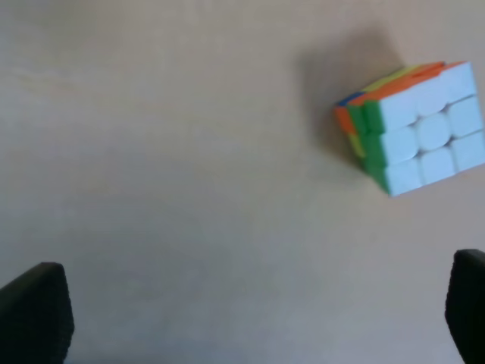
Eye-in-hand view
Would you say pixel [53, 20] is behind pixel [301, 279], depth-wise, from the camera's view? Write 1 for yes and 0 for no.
0
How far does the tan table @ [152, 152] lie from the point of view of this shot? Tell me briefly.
From the viewpoint of this photo, the tan table @ [152, 152] is 28.6 cm away.
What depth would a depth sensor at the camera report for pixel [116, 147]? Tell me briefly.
Pixel [116, 147] appears at a camera distance of 28.2 cm.
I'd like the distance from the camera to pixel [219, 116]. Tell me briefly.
Pixel [219, 116] has a depth from the camera of 28.8 cm.
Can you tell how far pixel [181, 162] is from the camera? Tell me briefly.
In camera coordinates, pixel [181, 162] has a depth of 29.0 cm.
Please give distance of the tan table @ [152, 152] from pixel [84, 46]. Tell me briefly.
The estimated distance from pixel [84, 46] to the tan table @ [152, 152] is 7.2 cm.
